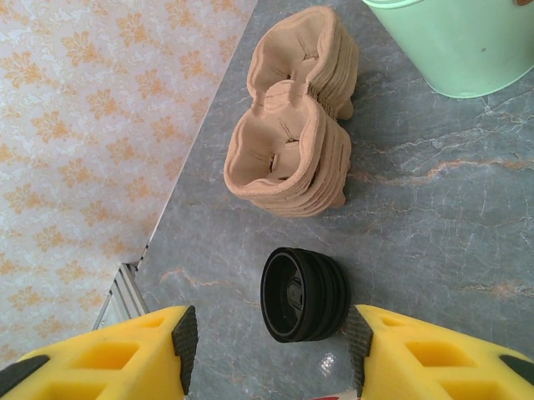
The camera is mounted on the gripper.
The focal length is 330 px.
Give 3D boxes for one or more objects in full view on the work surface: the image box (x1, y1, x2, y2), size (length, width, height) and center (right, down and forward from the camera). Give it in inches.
- black plastic cup: [260, 248, 350, 342]; [3.4, 3.3, 3.0]; [1.4, 3.8, 13.0] in

